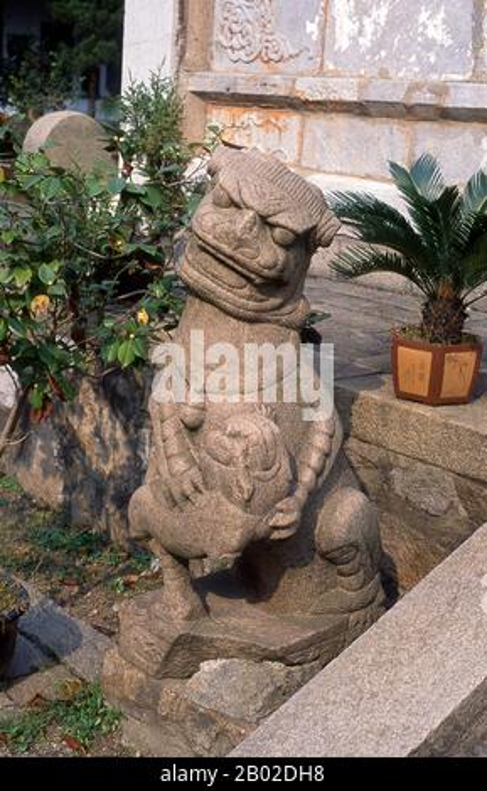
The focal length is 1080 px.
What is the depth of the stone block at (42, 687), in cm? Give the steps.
Edge pixels: (6, 700), (75, 675)
True size ~ 28.6 cm
Apparent size = sqrt((75 - 6)**2 + (700 - 675)**2) = 73 px
Distance = focal length * true size / apparent size = 1080 * 28.6 / 73 = 423.1 cm
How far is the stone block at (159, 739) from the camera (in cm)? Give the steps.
Edge pixels: (121, 725), (194, 755)
True size ~ 27.3 cm
Apparent size = sqrt((194 - 121)**2 + (755 - 725)**2) = 79 px
Distance = focal length * true size / apparent size = 1080 * 27.3 / 79 = 373.2 cm
